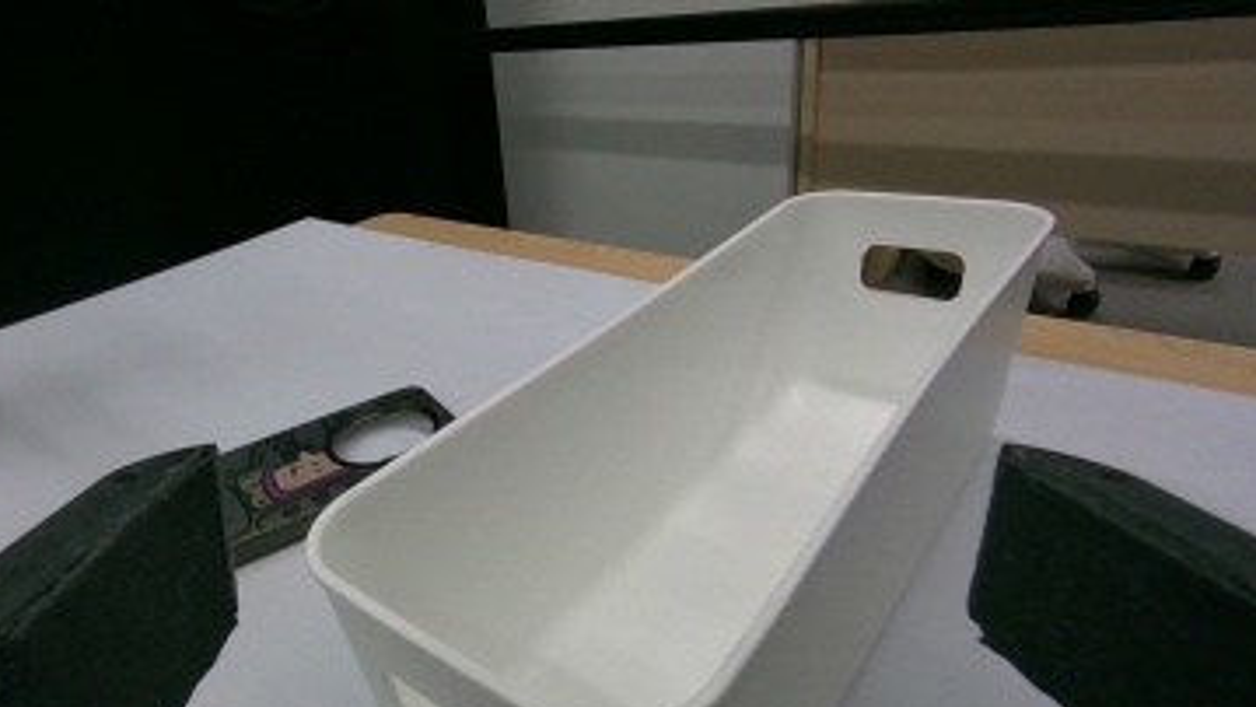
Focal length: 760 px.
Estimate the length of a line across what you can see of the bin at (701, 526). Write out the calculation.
Actual size ~ 12.5 cm
Edges: (614, 322), (855, 683)
Size in the image = sqrt((855 - 614)**2 + (683 - 322)**2) = 434 px
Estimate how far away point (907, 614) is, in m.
0.243
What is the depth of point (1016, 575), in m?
0.073
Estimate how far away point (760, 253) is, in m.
0.307
